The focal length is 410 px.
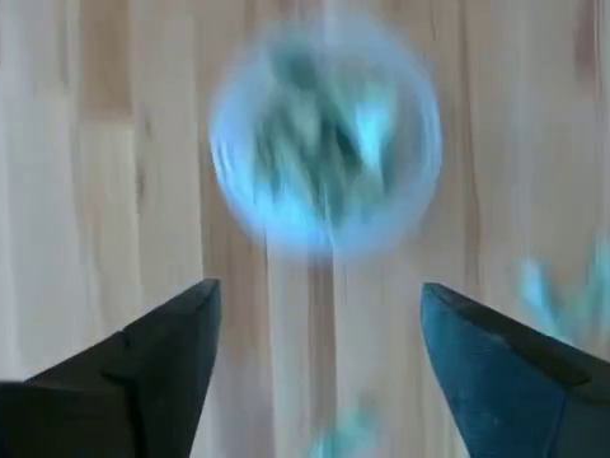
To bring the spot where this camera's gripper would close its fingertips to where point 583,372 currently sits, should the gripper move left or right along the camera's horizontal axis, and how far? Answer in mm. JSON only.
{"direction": "right", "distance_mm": 37}

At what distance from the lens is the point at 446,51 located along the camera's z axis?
0.913ft

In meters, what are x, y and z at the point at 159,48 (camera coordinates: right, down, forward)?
(-0.099, -0.122, 0.276)

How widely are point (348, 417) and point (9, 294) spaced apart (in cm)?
25.0

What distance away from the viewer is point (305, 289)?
279 millimetres

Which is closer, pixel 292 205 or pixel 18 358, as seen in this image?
pixel 292 205

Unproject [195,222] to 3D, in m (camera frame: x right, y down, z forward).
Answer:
(-0.075, -0.005, 0.278)

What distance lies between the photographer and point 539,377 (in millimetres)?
66

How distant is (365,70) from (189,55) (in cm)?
13.1

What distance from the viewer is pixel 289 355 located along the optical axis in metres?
0.28

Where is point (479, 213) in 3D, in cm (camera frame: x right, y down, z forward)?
(11.7, -1.1, 27.9)

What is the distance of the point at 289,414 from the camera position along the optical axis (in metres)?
0.28

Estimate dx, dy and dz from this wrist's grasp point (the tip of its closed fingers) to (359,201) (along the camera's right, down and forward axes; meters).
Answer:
(0.020, -0.033, 0.093)

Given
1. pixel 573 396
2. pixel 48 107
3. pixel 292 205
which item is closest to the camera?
pixel 573 396

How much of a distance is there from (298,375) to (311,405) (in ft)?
0.07

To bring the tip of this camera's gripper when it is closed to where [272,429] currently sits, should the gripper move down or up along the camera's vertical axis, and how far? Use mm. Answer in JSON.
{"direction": "down", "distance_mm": 117}

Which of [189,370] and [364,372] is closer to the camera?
[189,370]

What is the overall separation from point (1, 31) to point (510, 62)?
13.66 inches

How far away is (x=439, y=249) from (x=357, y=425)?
0.431ft

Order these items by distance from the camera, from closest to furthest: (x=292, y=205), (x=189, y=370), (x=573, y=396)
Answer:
(x=573, y=396)
(x=189, y=370)
(x=292, y=205)

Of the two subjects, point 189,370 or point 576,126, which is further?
point 576,126

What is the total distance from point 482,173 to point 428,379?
0.14 m

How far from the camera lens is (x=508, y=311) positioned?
0.28 metres

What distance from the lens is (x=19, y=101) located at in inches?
10.85

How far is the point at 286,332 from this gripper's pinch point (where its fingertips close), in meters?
0.18

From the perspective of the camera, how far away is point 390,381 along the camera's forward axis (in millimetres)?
279

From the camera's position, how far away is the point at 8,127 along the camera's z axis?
0.28 metres
